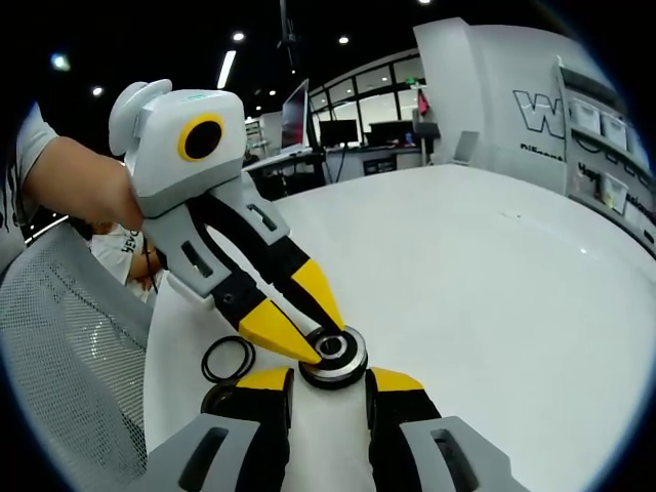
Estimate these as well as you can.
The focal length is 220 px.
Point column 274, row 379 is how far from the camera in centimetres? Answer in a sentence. That's 8.9 centimeters.
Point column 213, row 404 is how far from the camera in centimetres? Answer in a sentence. That's 9.3 centimeters.
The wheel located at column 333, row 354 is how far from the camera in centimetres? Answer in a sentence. That's 11.9 centimeters.
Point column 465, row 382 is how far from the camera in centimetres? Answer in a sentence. That's 10.1 centimeters.
